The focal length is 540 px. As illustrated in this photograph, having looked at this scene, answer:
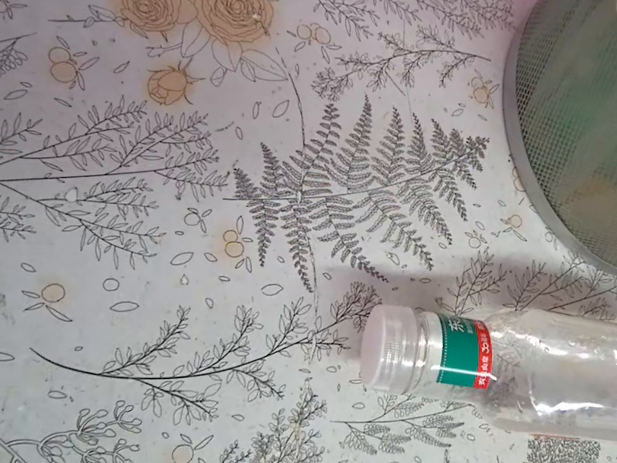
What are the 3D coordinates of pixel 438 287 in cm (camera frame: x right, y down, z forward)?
(7.6, 3.1, 30.3)

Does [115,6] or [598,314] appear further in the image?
[598,314]

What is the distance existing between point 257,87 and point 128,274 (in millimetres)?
108

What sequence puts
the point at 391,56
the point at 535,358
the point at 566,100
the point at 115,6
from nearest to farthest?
the point at 535,358 < the point at 566,100 < the point at 115,6 < the point at 391,56

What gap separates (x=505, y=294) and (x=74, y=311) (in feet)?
0.729

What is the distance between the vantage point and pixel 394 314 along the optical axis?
0.843 ft

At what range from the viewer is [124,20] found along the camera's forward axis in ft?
0.966

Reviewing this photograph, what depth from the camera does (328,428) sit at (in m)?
0.282

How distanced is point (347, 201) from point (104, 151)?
0.117 meters

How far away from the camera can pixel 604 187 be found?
25.9 centimetres

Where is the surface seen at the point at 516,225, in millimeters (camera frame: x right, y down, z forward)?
(131, -3, 318)

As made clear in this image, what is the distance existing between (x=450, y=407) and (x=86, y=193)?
209mm

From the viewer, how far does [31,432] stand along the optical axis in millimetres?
263

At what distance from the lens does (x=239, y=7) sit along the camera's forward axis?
30.6 centimetres

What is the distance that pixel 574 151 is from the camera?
268mm

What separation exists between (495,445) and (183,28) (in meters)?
0.272

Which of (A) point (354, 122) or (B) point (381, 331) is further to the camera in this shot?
(A) point (354, 122)

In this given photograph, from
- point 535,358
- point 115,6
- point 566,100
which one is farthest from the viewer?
point 115,6

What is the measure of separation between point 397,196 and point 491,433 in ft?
0.457

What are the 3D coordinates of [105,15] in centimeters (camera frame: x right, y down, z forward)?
(-9.3, -9.9, 29.3)

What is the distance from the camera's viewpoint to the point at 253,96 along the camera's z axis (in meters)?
0.300

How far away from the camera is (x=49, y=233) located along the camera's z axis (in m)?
0.275

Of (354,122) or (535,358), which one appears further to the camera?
(354,122)
